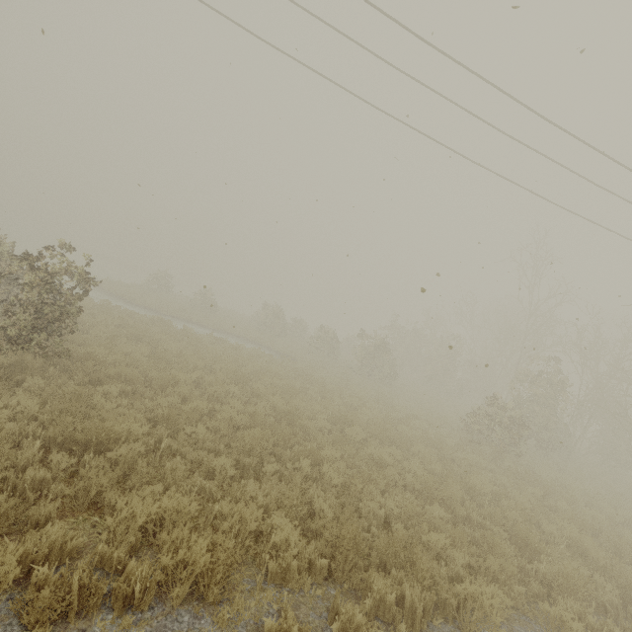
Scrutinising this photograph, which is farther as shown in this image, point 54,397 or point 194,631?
point 54,397

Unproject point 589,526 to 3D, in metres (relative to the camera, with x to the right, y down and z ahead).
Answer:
(7.58, 5.85, 8.77)

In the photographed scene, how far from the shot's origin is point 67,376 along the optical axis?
8.09 metres

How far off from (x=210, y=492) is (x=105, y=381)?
4.48 meters

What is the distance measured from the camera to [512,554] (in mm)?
6281

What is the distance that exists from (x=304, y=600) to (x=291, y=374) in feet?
39.1

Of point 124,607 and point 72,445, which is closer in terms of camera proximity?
point 124,607

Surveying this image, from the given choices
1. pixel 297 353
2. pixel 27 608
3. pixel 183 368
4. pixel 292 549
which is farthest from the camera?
pixel 297 353

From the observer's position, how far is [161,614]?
338 cm

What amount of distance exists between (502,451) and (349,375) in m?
9.69

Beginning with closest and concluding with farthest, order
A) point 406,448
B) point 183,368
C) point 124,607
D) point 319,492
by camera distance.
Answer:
point 124,607, point 319,492, point 406,448, point 183,368

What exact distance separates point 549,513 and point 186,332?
17221 millimetres

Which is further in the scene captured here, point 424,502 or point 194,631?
point 424,502

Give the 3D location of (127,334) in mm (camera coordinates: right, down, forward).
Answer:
(-7762, 754, 13039)

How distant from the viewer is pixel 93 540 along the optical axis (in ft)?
13.5

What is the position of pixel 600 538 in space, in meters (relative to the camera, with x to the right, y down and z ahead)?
(8.16, 6.38, 9.05)

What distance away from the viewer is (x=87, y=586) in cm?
343

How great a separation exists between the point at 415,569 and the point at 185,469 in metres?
4.16

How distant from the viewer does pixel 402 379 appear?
26.8 meters

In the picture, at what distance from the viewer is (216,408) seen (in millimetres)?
8547

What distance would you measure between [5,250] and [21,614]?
37.7ft

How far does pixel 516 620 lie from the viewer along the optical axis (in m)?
5.02
